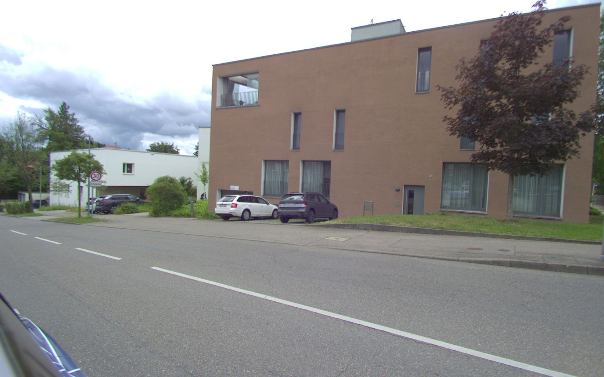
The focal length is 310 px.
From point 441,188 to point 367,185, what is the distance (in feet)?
13.5

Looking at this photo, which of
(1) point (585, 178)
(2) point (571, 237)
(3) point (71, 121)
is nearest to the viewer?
(2) point (571, 237)

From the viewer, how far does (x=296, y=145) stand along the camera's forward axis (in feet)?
71.6

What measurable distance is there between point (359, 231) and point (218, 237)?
230 inches

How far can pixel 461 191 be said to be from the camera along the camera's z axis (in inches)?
686

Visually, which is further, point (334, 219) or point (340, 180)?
point (340, 180)

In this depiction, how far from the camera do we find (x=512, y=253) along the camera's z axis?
25.5ft

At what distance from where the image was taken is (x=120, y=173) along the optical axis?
40645 mm

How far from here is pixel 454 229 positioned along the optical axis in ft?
35.3

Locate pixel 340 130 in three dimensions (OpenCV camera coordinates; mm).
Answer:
(2802, -3641, 20521)

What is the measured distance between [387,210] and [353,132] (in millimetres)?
5120

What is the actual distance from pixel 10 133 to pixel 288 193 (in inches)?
975

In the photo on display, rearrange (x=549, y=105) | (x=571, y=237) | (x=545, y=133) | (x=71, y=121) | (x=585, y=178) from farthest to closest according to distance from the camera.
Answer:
(x=71, y=121)
(x=585, y=178)
(x=549, y=105)
(x=545, y=133)
(x=571, y=237)

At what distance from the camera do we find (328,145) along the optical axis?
2029cm

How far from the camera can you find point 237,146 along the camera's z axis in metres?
23.7

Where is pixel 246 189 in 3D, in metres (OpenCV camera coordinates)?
(-3.78, 0.14, 23.24)

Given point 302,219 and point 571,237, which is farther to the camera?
point 302,219

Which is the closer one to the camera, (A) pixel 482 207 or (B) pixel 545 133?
(B) pixel 545 133

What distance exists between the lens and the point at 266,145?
22509 millimetres

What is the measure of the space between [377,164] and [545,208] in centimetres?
853

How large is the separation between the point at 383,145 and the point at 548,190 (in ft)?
27.7

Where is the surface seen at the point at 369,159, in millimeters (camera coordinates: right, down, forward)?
(4386, -1677, 19113)

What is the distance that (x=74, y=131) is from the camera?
231 feet
